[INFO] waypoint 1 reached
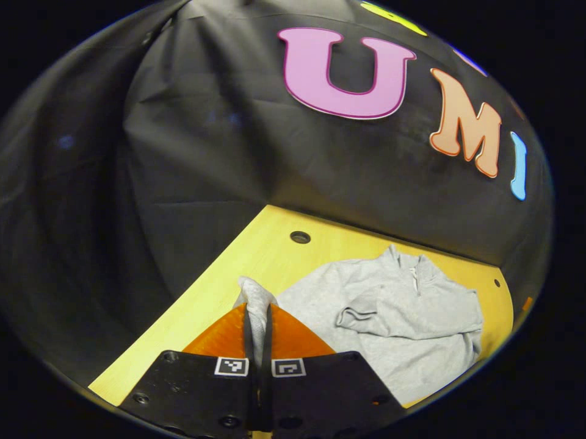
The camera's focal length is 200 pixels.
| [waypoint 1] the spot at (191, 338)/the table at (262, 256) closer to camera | The spot at (191, 338) |
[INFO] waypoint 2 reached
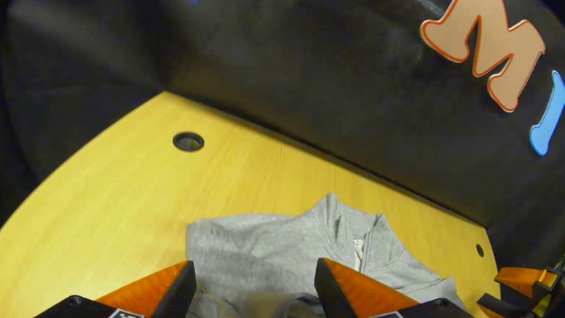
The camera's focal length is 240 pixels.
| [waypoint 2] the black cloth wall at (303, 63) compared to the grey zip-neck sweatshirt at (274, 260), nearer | The grey zip-neck sweatshirt |
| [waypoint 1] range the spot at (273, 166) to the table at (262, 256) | 26.0 cm |
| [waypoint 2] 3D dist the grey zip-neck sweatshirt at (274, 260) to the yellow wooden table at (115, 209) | 20.9 cm |
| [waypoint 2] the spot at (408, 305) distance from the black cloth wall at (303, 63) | 34.7 cm |
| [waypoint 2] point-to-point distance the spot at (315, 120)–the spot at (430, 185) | 31.5 cm |
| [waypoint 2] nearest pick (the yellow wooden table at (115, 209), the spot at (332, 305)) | The spot at (332, 305) |
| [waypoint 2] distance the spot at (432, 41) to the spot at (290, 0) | 20.5 cm |
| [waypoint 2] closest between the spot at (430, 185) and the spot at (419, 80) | The spot at (419, 80) |
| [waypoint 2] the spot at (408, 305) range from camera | 7.5 cm |
